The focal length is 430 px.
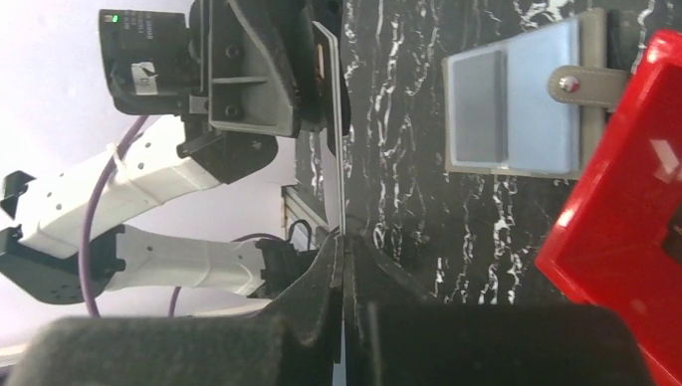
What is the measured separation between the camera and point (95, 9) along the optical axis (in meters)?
0.73

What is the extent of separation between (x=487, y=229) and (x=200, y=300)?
2.307 feet

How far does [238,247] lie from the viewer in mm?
598

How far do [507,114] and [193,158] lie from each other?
0.813ft

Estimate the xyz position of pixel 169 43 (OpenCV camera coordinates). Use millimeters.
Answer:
(-110, -97, 279)

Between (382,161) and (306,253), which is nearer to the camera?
(382,161)

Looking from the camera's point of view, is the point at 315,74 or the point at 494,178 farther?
the point at 494,178

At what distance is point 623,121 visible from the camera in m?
0.17

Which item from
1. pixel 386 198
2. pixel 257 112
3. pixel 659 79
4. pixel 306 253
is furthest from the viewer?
pixel 306 253

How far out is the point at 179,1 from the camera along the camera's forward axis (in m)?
0.78

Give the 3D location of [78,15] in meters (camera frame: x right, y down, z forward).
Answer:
(-0.443, -0.300, 0.728)

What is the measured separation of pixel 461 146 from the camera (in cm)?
36.9

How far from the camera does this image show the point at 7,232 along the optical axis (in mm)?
377

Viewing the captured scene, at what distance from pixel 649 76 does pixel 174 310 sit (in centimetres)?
88.7

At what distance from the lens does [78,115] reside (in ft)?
2.53

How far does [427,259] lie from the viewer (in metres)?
0.46

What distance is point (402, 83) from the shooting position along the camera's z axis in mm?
474

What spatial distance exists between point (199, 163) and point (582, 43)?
291 mm

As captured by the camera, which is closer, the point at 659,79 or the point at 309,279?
the point at 309,279

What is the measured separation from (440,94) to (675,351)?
292 mm

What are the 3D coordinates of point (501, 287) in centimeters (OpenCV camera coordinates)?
(13.4, 7.8, 35.6)

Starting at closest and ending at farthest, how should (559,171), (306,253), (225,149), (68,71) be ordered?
(559,171)
(225,149)
(306,253)
(68,71)

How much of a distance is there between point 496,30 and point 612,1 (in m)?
0.10
